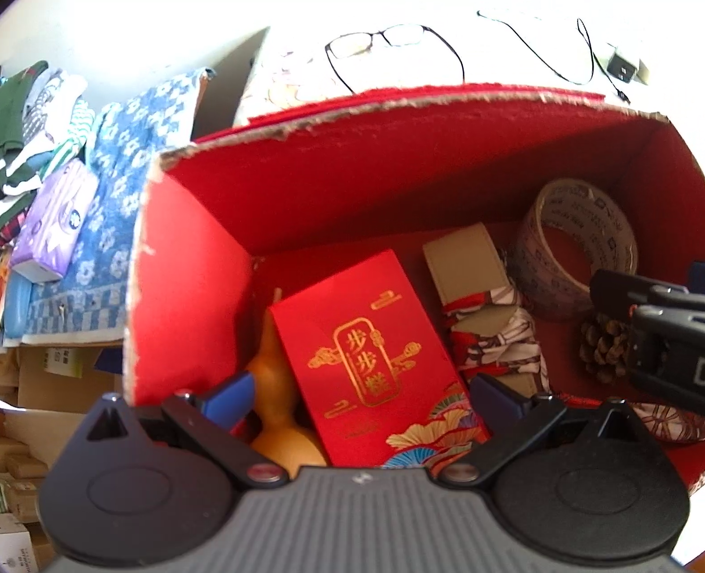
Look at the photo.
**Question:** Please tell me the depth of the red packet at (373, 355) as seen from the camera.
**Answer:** 7.0 inches.

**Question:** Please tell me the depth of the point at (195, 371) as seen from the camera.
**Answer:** 5.9 inches.

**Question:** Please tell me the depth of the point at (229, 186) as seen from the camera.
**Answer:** 6.6 inches.

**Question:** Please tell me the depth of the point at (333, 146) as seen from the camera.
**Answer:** 6.0 inches.

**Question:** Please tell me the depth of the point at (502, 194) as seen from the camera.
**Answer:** 7.9 inches.

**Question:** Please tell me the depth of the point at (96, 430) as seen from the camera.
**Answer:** 2.5 inches.

